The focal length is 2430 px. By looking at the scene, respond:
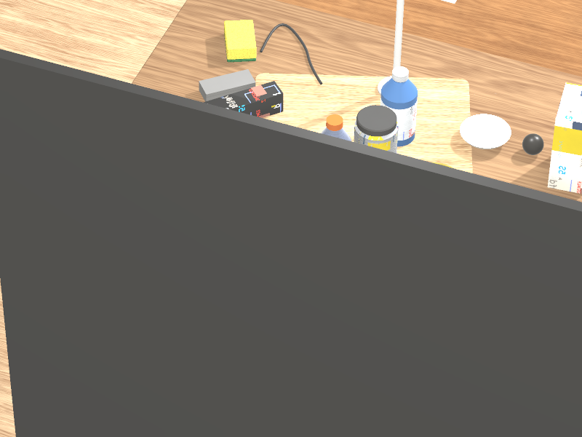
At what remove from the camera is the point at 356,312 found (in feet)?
13.07

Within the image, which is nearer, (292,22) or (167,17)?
(292,22)

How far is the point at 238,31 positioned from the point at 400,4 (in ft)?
1.23

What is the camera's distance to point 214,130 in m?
3.83

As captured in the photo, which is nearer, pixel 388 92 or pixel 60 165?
pixel 60 165

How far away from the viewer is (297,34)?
4725mm

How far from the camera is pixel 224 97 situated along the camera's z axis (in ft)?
14.84

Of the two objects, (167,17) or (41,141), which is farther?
(167,17)

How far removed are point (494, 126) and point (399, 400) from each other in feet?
2.24

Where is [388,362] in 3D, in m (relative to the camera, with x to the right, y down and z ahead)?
(0.161, 0.239, 4.035)

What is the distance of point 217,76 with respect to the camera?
15.100 feet

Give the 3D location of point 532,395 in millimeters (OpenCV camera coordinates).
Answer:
(393, 289, 3961)

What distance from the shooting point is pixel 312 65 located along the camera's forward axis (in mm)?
4658

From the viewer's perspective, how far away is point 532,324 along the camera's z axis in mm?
3852

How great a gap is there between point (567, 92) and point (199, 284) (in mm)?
782

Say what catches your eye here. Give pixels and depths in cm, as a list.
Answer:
- bottle (401,103): 442.8 cm

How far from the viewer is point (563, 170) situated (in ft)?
14.40

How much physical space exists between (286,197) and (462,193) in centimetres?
30.6
